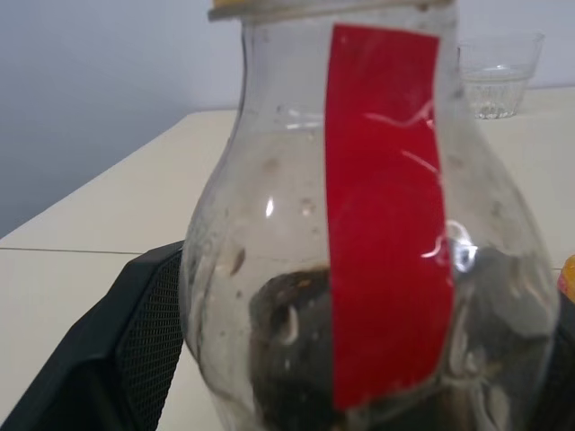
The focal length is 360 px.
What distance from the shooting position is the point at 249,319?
69 millimetres

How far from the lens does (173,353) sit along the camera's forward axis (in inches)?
3.03

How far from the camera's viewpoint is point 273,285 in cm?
7.9

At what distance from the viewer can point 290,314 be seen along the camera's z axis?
0.06 metres

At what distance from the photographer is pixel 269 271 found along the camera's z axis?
9.0cm

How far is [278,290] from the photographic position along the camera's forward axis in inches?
2.93

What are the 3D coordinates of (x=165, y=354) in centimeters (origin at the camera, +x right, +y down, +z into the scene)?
(-2.6, 2.9, 7.3)

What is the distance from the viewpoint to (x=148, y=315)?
0.220ft

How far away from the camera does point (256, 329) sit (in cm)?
6.5

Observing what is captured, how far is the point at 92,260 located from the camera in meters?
0.29

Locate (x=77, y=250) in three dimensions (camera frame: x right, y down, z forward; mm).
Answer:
(-186, 29, 305)

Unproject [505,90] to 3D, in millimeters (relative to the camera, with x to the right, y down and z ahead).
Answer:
(260, -155, 429)
